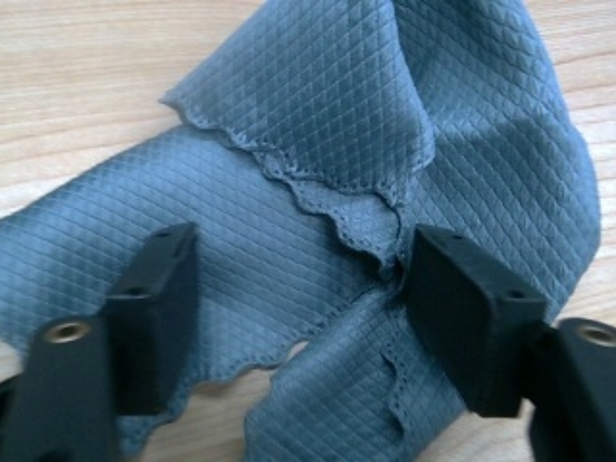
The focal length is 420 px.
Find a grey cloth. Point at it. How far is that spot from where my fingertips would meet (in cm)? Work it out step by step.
Where the fingertips would meet: pixel (299, 259), depth ≈ 11.4 cm
Grey cloth: pixel (372, 110), depth ≈ 9.1 cm
Forward = object depth - fingertip depth = 9.1 - 11.4 = -2.3 cm
Right of the fingertips ≈ 1.4 cm
Down from the fingertips ≈ -3.4 cm
Distance = √(forward² + right² + down²) = √((-2.3)² + 1.4² + (-3.4)²) = 4.3 cm
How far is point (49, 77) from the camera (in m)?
0.145
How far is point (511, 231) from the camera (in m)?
0.090
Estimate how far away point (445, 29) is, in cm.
9.6
